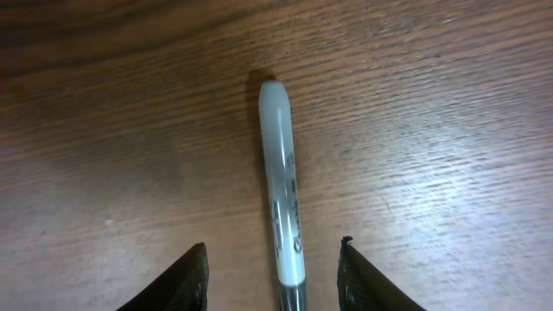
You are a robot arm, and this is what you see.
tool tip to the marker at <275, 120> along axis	0.024 metres
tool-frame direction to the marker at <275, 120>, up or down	up
